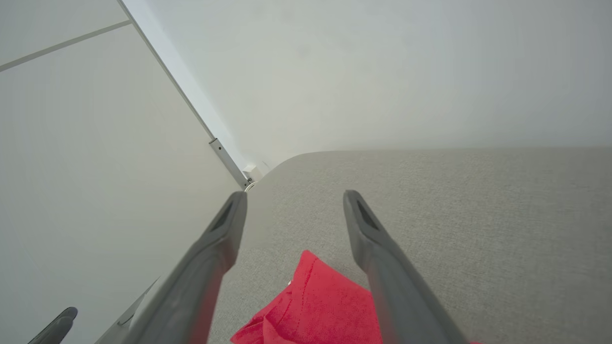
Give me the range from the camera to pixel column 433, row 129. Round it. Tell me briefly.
47cm from the camera.
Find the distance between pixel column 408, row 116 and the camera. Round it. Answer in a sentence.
It's about 48cm away.
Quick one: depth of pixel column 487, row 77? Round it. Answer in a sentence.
Pixel column 487, row 77 sits about 36cm away.
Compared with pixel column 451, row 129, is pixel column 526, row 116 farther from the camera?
No
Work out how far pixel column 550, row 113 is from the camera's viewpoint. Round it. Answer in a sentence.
It's about 33cm away.
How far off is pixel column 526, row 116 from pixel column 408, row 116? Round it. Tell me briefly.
Somewhere around 18cm.
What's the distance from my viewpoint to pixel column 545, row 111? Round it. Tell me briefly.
34cm, roughly.
